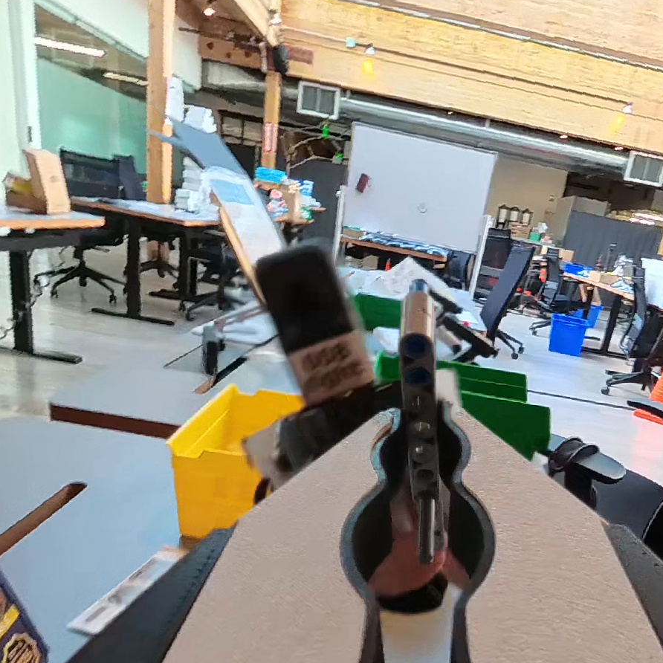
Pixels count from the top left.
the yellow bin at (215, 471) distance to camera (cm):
56.6
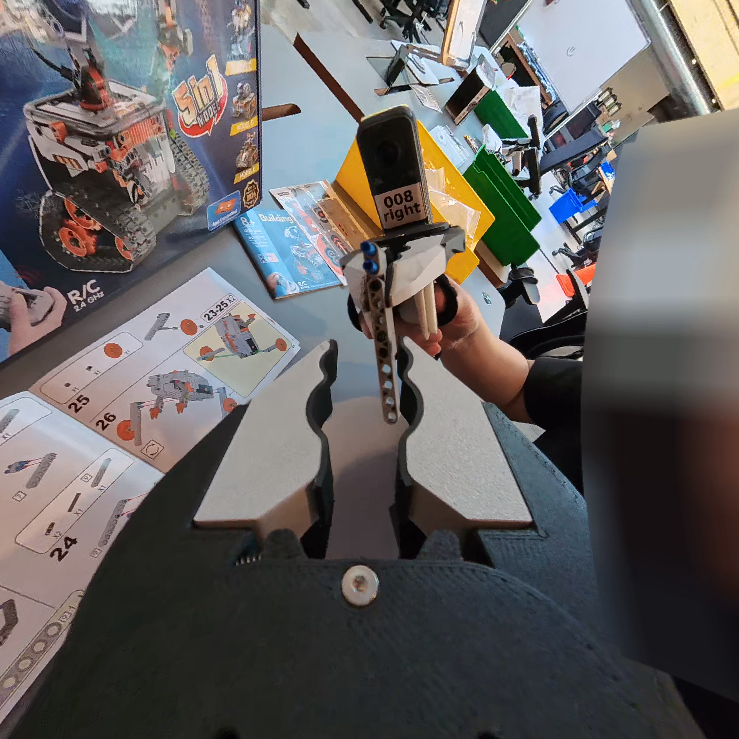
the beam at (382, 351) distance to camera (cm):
15.3
